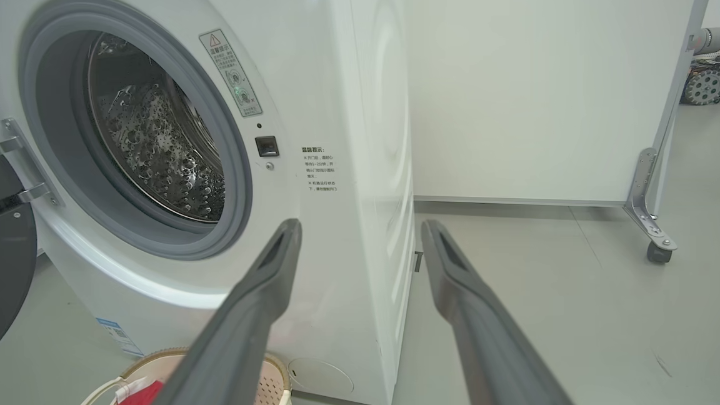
- true distance the spot at (534, 83) to the spot at (572, 144): 0.177 m.
- viewer distance to the spot at (567, 42): 0.668 m.
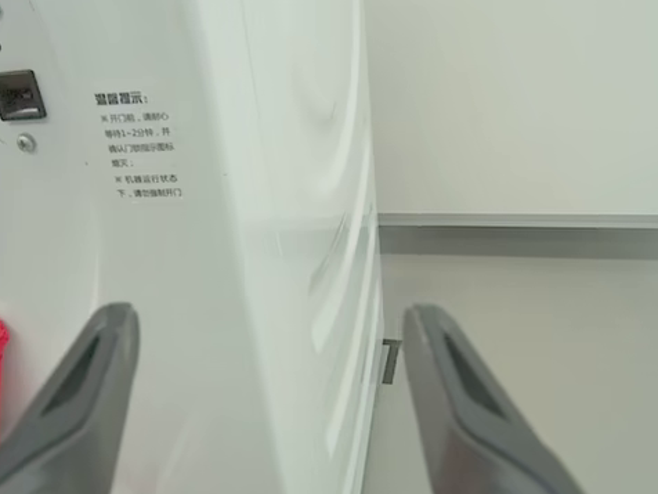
- true distance the spot at (38, 324) to the spot at (122, 119): 0.126 m.
- viewer distance to the spot at (326, 85): 0.441 m.
